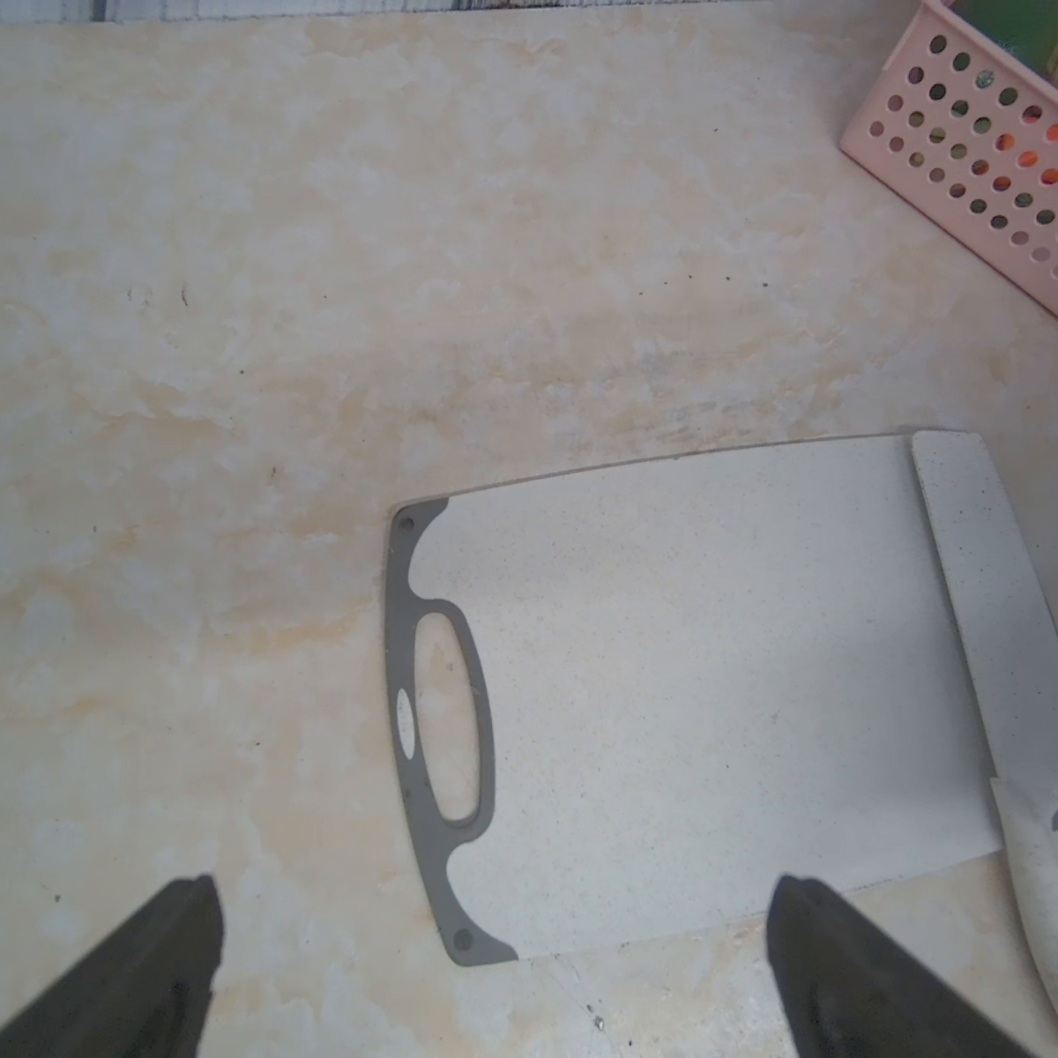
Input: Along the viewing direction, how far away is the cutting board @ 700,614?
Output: ~290 millimeters
